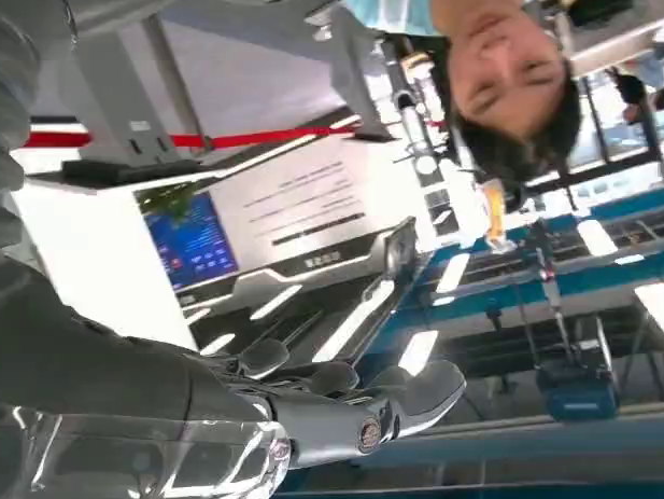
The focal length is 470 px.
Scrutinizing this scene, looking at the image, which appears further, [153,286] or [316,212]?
[316,212]

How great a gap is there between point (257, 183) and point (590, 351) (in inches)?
260.47

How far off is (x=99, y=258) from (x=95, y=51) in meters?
2.325

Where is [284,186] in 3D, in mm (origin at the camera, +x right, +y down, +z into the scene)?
(-785, -1037, 7774)

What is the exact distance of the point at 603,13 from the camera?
7.337 ft

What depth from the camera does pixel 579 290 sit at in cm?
394.7

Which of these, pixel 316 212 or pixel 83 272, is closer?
pixel 83 272

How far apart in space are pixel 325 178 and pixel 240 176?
4.893ft

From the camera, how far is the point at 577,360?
189.0 centimetres

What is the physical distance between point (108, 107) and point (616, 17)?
2374 millimetres

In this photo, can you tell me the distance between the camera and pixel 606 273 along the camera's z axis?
397.2 cm

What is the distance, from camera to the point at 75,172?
4.189 feet

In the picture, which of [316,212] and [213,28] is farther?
[316,212]

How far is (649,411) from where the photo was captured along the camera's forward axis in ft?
6.210

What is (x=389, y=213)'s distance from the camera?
7432 millimetres

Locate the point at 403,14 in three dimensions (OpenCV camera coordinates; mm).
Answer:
(110, -364, 719)

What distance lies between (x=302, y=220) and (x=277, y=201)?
0.548 m

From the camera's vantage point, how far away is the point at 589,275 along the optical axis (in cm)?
402.6

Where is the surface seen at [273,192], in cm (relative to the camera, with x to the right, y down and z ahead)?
(-97.2, -95.6, 783.9)

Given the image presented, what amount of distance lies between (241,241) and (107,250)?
480.3cm

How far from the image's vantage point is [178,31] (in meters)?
2.834
